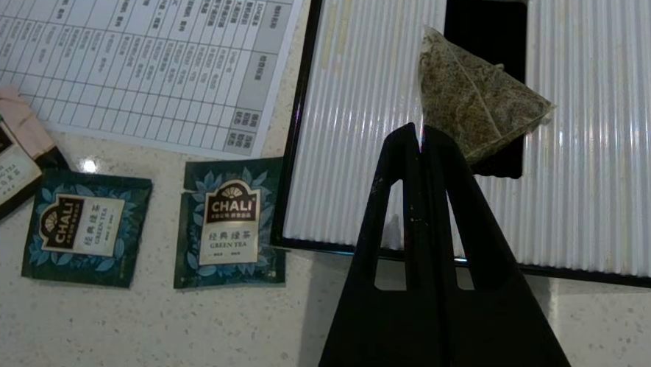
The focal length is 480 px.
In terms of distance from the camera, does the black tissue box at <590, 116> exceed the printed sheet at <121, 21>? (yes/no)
no

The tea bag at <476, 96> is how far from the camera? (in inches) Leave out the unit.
6.3

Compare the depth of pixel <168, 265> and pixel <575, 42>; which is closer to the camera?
pixel <575, 42>

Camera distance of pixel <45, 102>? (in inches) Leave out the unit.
15.2

